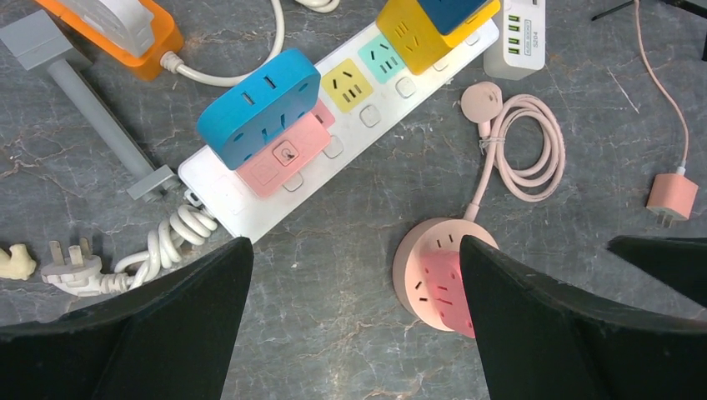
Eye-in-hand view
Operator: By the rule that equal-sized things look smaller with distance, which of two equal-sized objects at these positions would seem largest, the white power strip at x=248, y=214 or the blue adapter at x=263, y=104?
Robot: the blue adapter
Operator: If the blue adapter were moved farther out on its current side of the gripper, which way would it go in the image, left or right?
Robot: left
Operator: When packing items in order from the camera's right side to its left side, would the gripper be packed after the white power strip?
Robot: no
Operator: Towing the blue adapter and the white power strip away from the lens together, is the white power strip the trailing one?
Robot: no
